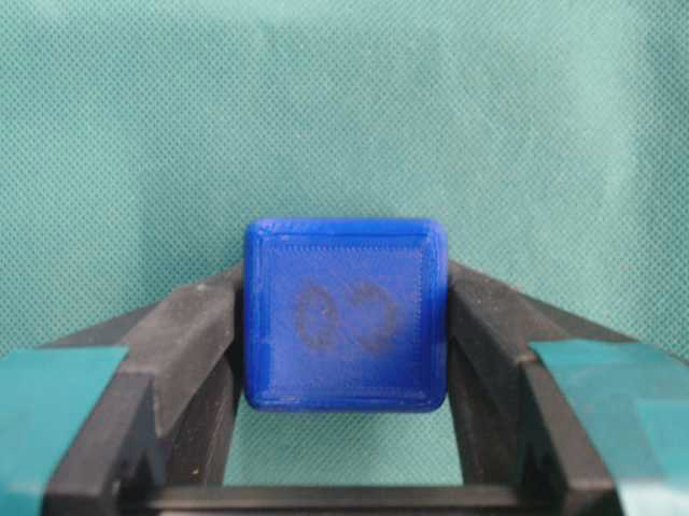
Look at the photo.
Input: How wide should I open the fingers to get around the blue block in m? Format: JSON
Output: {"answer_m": 0.039}
